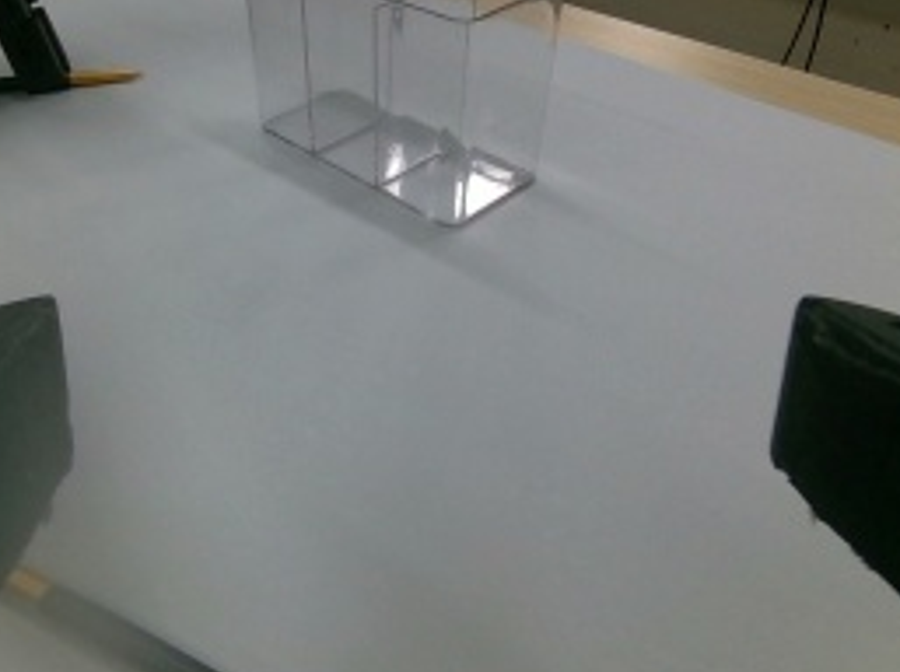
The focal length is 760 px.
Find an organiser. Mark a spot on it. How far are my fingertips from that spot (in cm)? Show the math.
Where the fingertips would meet: pixel (409, 319), depth ≈ 11.2 cm
Organiser: pixel (362, 89), depth ≈ 30.2 cm
Ahead = object depth - fingertip depth = 30.2 - 11.2 = 19.0 cm
Right of the fingertips ≈ -0.4 cm
Down from the fingertips ≈ -8.0 cm
Distance = √(ahead² + right² + down²) = √(19.0² + (-0.4)² + (-8.0)²) = 20.6 cm
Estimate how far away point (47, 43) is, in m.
0.40
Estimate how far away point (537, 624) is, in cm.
18.1
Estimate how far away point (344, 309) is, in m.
0.27
